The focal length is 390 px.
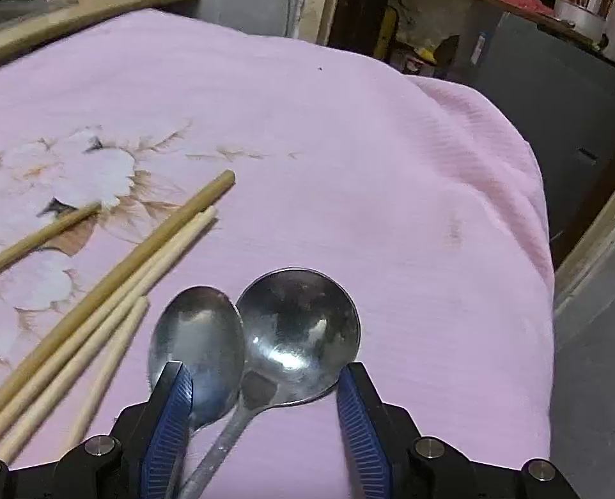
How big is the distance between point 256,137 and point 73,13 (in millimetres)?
459

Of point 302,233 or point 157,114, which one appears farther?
point 157,114

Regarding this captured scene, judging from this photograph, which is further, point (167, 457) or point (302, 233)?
point (302, 233)

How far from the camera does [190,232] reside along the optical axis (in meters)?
0.172

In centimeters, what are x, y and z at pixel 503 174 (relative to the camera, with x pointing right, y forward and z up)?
(13.3, 23.9, 5.1)

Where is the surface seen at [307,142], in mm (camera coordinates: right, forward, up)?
(1, 241, 67)

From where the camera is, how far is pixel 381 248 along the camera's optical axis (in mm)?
187

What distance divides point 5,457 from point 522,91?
1.129 metres

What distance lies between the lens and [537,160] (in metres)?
0.959

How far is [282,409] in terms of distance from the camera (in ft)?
0.402

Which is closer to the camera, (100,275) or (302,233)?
(100,275)

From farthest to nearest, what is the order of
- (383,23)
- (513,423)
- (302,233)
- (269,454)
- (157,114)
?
(383,23) → (157,114) → (302,233) → (513,423) → (269,454)

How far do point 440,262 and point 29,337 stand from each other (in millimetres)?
185

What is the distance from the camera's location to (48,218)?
0.511 feet

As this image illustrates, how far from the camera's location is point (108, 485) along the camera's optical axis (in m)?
0.060

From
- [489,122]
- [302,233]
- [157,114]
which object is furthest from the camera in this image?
[489,122]

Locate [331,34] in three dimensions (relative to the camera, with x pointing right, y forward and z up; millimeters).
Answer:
(58, 698, 427)

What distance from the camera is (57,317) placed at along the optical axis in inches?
5.04

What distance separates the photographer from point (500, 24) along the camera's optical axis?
2.542ft

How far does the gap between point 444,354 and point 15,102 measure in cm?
32.9

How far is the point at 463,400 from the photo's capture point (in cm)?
13.5

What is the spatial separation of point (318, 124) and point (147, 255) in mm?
153

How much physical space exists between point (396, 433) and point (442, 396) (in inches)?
2.37
